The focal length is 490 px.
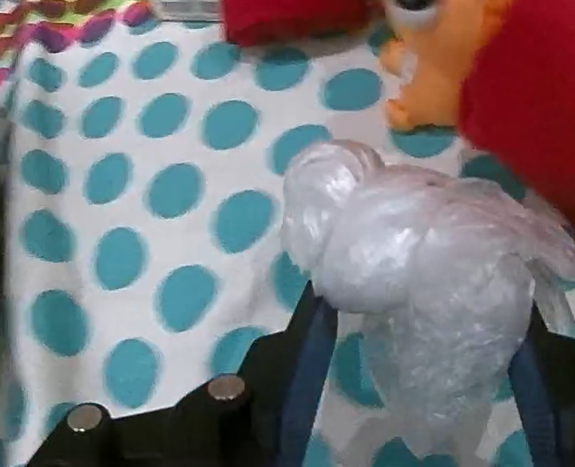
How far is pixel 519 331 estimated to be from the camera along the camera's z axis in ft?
0.30

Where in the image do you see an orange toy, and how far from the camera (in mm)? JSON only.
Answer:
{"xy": [448, 3], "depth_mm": 119}

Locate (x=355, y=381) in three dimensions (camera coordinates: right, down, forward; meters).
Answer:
(0.018, 0.044, 0.141)

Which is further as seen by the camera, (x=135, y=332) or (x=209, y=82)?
(x=209, y=82)

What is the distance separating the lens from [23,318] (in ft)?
0.52

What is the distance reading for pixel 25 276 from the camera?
167mm

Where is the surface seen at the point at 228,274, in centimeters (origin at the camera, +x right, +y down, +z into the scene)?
(-2.0, 1.4, 16.6)

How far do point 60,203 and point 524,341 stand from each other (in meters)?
0.18

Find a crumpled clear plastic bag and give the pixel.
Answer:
[416, 243]

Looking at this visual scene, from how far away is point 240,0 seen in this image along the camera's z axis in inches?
7.36

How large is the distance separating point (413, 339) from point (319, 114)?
0.11 m

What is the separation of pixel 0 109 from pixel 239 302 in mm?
192

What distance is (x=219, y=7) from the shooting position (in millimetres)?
217

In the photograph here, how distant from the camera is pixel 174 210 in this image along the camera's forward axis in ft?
0.60

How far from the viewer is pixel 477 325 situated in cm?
9.5

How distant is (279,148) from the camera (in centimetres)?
18.3

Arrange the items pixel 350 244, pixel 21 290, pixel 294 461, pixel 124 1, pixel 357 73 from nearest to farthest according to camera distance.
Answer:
pixel 294 461, pixel 350 244, pixel 21 290, pixel 357 73, pixel 124 1

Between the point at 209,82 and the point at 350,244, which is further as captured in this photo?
the point at 209,82

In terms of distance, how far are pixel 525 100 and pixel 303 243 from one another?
6.7 centimetres
